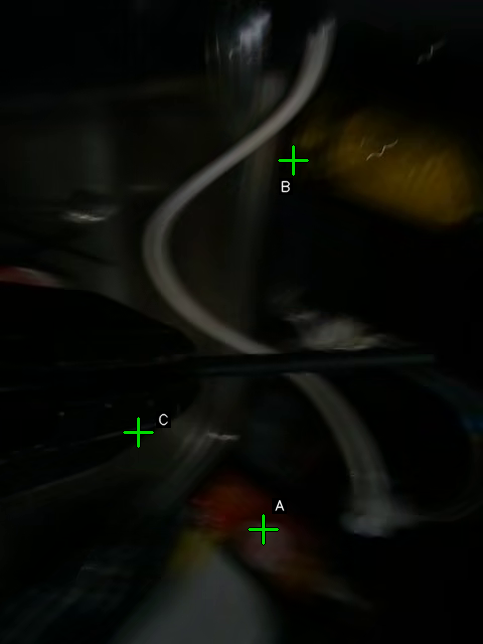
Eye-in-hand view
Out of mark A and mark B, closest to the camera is mark B.
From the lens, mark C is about 7.9 centimeters away.
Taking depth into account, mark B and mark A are 48.8 centimeters apart.
